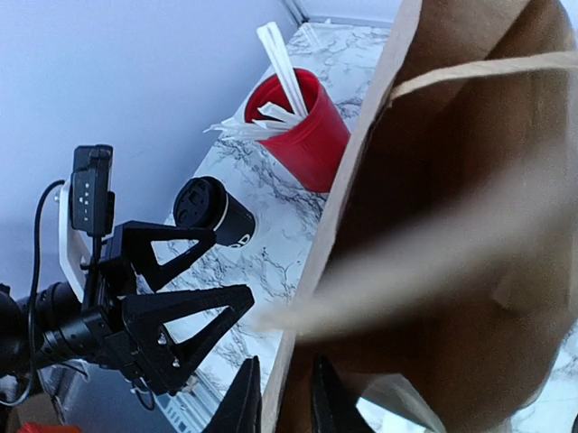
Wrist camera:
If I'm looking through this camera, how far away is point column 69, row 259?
0.157 m

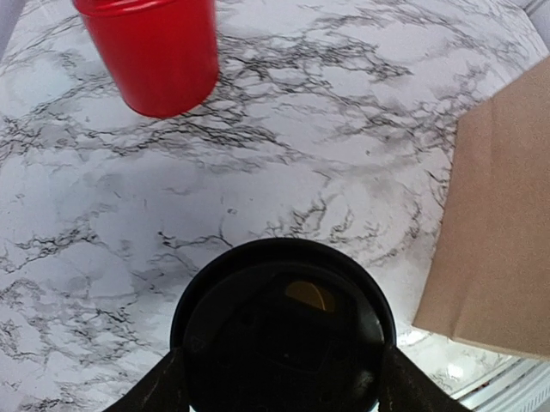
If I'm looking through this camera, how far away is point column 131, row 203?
0.233 m

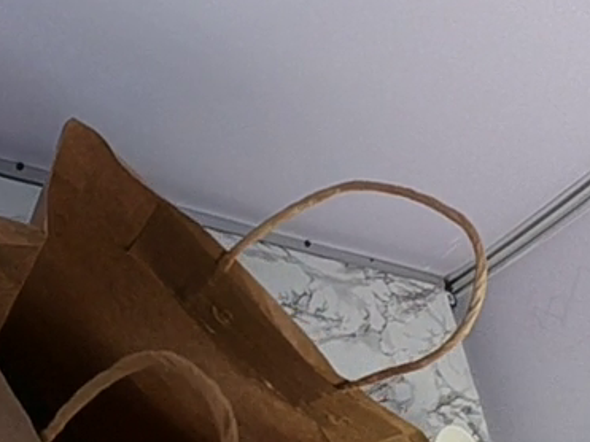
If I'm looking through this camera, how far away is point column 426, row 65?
0.562 m

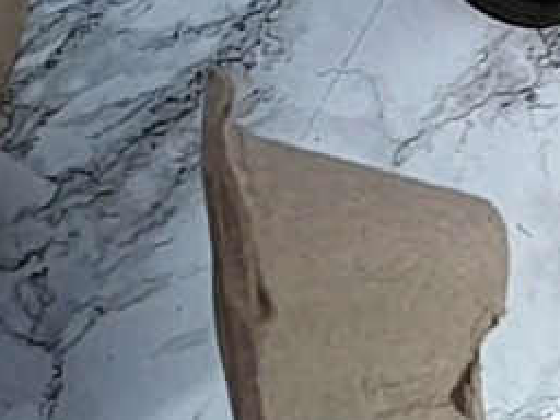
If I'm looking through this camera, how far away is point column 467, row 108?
0.287 m

